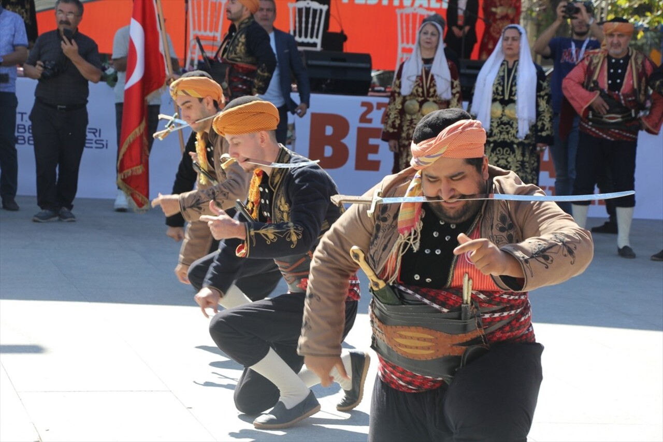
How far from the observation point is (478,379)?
2844 mm

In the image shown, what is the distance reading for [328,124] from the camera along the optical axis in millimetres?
10812

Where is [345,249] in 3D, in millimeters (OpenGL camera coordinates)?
(41, -86, -3016)

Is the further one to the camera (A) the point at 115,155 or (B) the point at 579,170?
(A) the point at 115,155

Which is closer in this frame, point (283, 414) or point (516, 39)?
point (283, 414)

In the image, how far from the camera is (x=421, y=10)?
46.0ft

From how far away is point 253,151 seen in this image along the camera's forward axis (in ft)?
13.6

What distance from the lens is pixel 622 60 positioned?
8508 millimetres

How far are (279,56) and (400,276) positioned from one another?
21.6 ft

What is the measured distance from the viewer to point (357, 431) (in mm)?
4211

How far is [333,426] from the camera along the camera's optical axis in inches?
169

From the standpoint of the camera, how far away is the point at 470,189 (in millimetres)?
2824

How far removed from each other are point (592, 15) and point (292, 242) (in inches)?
288

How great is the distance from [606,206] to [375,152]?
8.32 ft

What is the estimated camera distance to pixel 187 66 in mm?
11086

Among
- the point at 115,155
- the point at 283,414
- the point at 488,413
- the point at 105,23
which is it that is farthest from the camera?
the point at 105,23

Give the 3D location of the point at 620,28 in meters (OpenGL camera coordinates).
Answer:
(2.41, 1.61, -8.34)

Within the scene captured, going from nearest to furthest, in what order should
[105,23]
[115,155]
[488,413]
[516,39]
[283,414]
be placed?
[488,413] < [283,414] < [516,39] < [115,155] < [105,23]

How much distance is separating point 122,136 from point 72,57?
81 centimetres

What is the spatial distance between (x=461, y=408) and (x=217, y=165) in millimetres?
2591

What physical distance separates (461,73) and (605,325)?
5906 millimetres

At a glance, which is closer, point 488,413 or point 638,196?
point 488,413

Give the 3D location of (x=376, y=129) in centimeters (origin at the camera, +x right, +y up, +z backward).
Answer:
(49, 100, -1084)
